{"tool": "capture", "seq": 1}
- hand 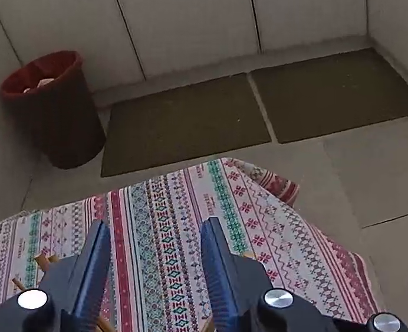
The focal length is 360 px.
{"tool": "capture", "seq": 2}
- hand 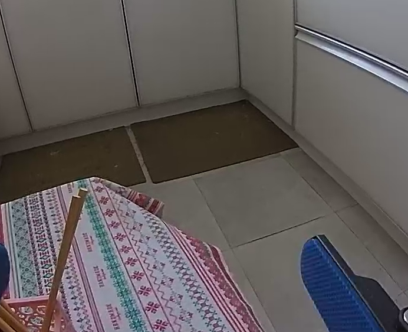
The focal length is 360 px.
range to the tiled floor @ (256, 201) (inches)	39.3
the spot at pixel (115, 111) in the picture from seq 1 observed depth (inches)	50.2
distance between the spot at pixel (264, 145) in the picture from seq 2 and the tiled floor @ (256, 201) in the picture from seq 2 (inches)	11.5
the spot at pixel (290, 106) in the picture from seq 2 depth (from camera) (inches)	43.7
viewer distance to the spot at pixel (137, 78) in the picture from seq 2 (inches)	50.4
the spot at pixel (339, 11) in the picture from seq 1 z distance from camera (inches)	43.6
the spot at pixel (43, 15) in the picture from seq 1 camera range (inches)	40.3
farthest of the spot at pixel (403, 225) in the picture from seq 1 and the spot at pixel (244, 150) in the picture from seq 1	spot at pixel (244, 150) in the picture from seq 1
